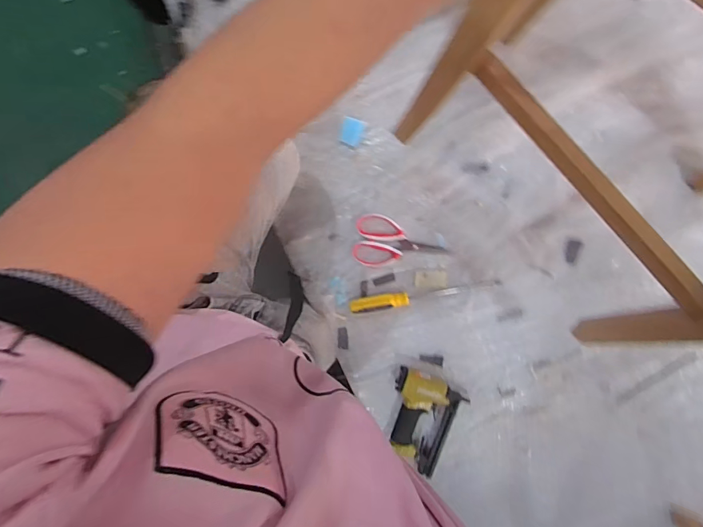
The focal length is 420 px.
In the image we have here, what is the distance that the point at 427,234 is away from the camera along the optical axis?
804mm

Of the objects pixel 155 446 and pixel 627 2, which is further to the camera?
pixel 627 2

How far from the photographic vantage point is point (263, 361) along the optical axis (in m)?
0.31

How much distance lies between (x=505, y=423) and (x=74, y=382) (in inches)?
32.21

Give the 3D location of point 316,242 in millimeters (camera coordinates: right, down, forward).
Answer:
(-67, -42, 829)

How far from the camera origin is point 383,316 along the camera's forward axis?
83.3 cm

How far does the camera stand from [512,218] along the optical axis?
765mm

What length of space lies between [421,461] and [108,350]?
0.79 m

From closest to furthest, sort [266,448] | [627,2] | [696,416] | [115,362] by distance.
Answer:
[115,362] < [266,448] < [627,2] < [696,416]

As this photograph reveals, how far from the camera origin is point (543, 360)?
2.618 feet

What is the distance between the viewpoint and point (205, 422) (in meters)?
0.21

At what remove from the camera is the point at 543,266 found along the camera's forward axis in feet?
2.54

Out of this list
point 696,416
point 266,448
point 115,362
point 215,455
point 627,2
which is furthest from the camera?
point 696,416

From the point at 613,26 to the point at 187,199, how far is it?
821 mm

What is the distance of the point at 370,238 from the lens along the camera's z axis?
81.7cm

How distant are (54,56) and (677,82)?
206.1cm

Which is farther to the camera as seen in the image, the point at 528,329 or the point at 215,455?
the point at 528,329

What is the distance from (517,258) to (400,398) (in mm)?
355

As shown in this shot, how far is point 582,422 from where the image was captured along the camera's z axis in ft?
2.62

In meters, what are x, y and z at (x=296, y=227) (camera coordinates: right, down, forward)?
(-0.108, -0.070, 0.834)

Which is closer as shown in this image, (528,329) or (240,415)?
(240,415)

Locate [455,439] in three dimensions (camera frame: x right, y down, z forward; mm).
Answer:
(203, 344, 824)

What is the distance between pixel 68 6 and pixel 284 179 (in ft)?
5.30
